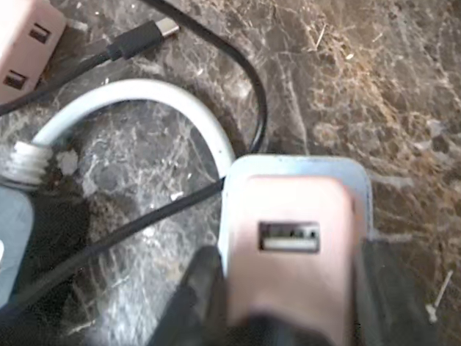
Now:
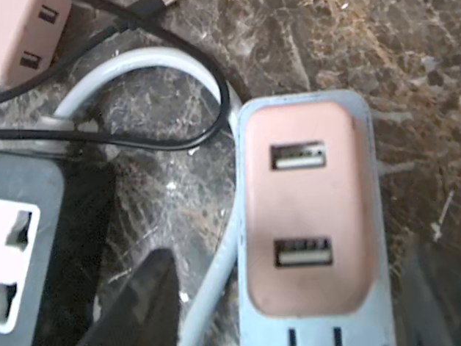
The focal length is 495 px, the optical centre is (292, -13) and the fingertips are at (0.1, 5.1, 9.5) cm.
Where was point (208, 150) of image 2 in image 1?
[191, 197]
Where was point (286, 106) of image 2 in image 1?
[282, 174]
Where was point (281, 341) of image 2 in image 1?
out of view
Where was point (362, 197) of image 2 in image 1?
[355, 292]
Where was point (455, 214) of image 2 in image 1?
[453, 298]
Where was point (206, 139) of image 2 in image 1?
[191, 185]
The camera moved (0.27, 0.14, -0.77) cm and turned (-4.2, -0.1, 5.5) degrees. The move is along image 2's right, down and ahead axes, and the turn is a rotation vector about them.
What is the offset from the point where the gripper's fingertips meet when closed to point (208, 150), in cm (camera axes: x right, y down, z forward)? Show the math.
Same point in image 1: (191, 197)
Lens distortion: small, but non-square pixels can throw off triangulation
Depth by eye ~ 18.6 cm
Right of the camera ~ -3.2 cm
Down from the camera ~ 5.7 cm
Offset = (right, down, depth) - fingertips = (-3.2, 5.7, 18.6) - (0.1, 5.1, 9.5) = (-3.3, 0.6, 9.1) cm
Between the fingers? no
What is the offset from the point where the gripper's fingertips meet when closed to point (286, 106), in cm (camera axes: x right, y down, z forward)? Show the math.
Same point in image 1: (282, 174)
Lens distortion: small, but non-square pixels can throw off triangulation
Depth by eye ~ 11.5 cm
Right of the camera ~ -0.1 cm
Down from the camera ~ 2.6 cm
Offset = (right, down, depth) - fingertips = (-0.1, 2.6, 11.5) - (0.1, 5.1, 9.5) = (-0.2, -2.5, 2.0) cm
Between the fingers? no
